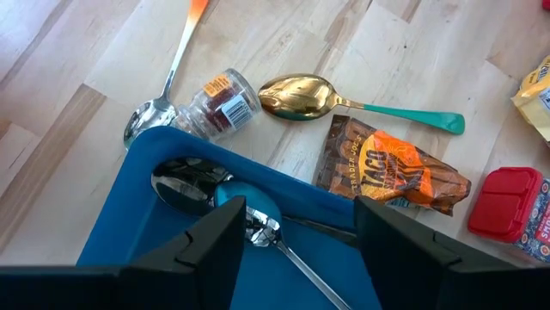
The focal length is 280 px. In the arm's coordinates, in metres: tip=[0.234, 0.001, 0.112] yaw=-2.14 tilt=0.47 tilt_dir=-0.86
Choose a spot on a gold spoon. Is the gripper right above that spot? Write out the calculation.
Gold spoon: pixel (298, 96)
Spot straight below the gripper: (271, 196)
Gap right in the image: about 0.024 m
Gap up in the image: about 0.083 m
Image right, in the arm's axes = (cos(yaw), sin(yaw)) = (cos(-2.14), sin(-2.14)) = (-0.539, -0.842)
Image up, in the arm's axes = (-sin(yaw), cos(yaw)) = (0.842, -0.539)
Move = gap right * image right + gap up * image up = 0.024 * (-0.539, -0.842) + 0.083 * (0.842, -0.539) = (0.057, -0.065) m
Target = tip + move = (0.234, 0.001) + (0.057, -0.065) = (0.291, -0.064) m
Length of the move = sqrt(0.057^2 + (-0.065)^2) = 0.086 m
Lined up (within 0.02 m)? 0.086 >= 0.02, so no
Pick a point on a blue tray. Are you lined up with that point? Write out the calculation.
Blue tray: pixel (138, 223)
Spot straight below the gripper: (271, 196)
Gap right in the image: about -0.099 m
Gap up in the image: about -0.019 m
Image right, in the arm's axes = (cos(yaw), sin(yaw)) = (cos(-2.14), sin(-2.14)) = (-0.539, -0.842)
Image up, in the arm's axes = (-sin(yaw), cos(yaw)) = (0.842, -0.539)
Move = gap right * image right + gap up * image up = -0.099 * (-0.539, -0.842) + (-0.019) * (0.842, -0.539) = (0.037, 0.094) m
Target = tip + move = (0.234, 0.001) + (0.037, 0.094) = (0.271, 0.095) m
Length of the move = sqrt(0.037^2 + 0.094^2) = 0.101 m
Lined up (within 0.02 m)? 0.101 >= 0.02, so no
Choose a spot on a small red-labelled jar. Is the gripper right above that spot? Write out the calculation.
Small red-labelled jar: pixel (224, 106)
Spot straight below the gripper: (271, 196)
Gap right in the image: about -0.035 m
Gap up in the image: about 0.064 m
Image right, in the arm's axes = (cos(yaw), sin(yaw)) = (cos(-2.14), sin(-2.14)) = (-0.539, -0.842)
Image up, in the arm's axes = (-sin(yaw), cos(yaw)) = (0.842, -0.539)
Move = gap right * image right + gap up * image up = -0.035 * (-0.539, -0.842) + 0.064 * (0.842, -0.539) = (0.073, -0.005) m
Target = tip + move = (0.234, 0.001) + (0.073, -0.005) = (0.307, -0.004) m
Length of the move = sqrt(0.073^2 + (-0.005)^2) = 0.073 m
Lined up (within 0.02 m)? 0.073 >= 0.02, so no
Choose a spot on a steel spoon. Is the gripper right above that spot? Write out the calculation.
Steel spoon: pixel (155, 114)
Spot straight below the gripper: (271, 196)
Gap right in the image: about -0.087 m
Gap up in the image: about 0.062 m
Image right, in the arm's axes = (cos(yaw), sin(yaw)) = (cos(-2.14), sin(-2.14)) = (-0.539, -0.842)
Image up, in the arm's axes = (-sin(yaw), cos(yaw)) = (0.842, -0.539)
Move = gap right * image right + gap up * image up = -0.087 * (-0.539, -0.842) + 0.062 * (0.842, -0.539) = (0.099, 0.040) m
Target = tip + move = (0.234, 0.001) + (0.099, 0.040) = (0.333, 0.041) m
Length of the move = sqrt(0.099^2 + 0.040^2) = 0.107 m
Lined up (within 0.02 m)? 0.107 >= 0.02, so no
